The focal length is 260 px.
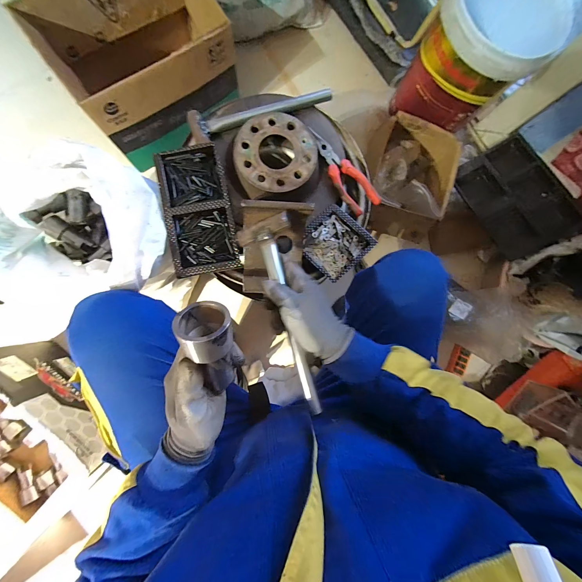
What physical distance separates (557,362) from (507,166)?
0.606m

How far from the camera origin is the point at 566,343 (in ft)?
2.366

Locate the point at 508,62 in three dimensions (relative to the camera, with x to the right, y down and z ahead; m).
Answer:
(0.482, -0.506, 0.575)

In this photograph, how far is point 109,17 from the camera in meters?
0.594

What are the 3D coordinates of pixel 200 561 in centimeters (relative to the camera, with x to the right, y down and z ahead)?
(-6.4, 19.0, 18.2)

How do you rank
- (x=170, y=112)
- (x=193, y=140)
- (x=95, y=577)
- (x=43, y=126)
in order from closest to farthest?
(x=95, y=577)
(x=193, y=140)
(x=170, y=112)
(x=43, y=126)

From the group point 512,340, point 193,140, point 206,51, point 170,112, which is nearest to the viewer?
point 193,140

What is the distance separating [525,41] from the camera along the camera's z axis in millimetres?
650

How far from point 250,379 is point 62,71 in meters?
0.869

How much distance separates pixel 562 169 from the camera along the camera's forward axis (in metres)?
0.795

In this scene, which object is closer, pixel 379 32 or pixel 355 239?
pixel 355 239

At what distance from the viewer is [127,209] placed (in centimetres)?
40.4

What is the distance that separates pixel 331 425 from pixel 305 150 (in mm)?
446

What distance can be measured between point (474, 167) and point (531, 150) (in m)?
0.148

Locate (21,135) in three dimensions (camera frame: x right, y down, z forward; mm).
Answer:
(-887, -512, 853)

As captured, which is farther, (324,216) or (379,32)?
(379,32)

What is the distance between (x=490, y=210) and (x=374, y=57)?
63.9 centimetres

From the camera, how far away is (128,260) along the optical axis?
39.9cm

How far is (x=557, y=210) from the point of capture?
0.787m

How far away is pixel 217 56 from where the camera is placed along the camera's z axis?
601 millimetres

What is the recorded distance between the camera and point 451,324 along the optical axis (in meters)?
0.722

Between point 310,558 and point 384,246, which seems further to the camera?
point 384,246

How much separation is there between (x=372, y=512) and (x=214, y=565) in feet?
0.377
